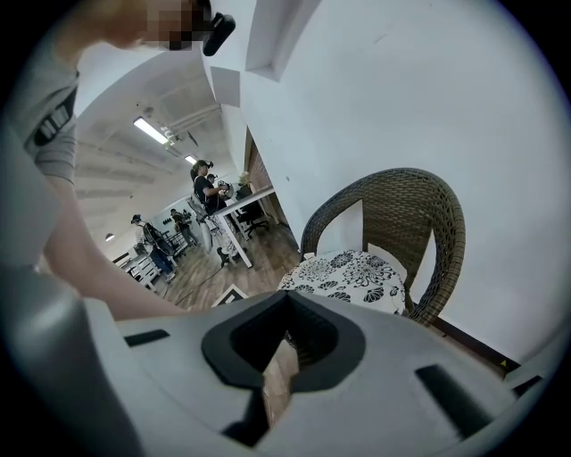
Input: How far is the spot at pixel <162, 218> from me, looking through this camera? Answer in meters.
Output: 4.187 m, roughly.
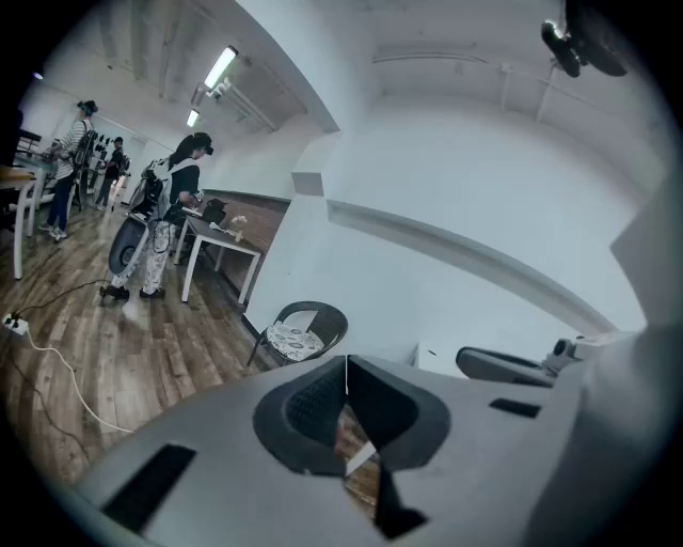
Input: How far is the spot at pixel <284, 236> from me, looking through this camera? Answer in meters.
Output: 1.456 m, roughly.
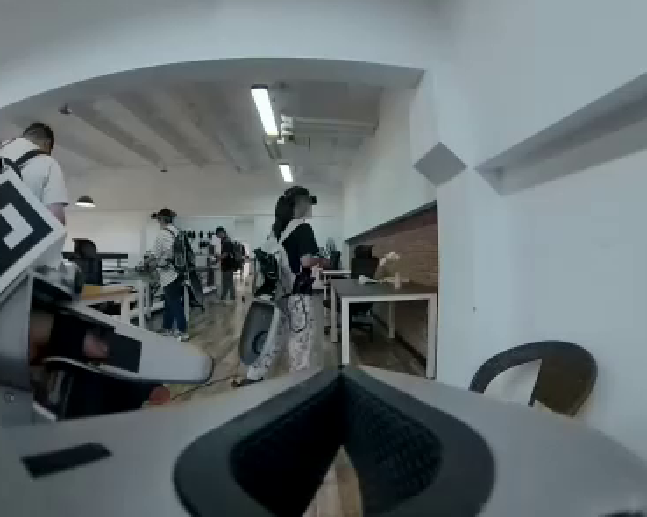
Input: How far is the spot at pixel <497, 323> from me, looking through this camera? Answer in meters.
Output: 1.192 m, roughly.
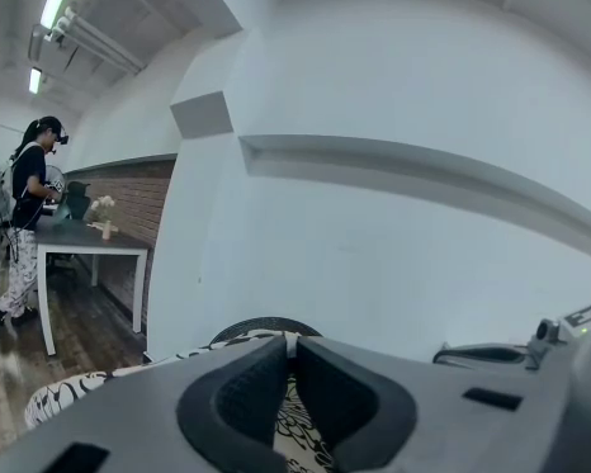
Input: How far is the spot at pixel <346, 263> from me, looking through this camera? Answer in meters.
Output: 0.810 m, roughly.
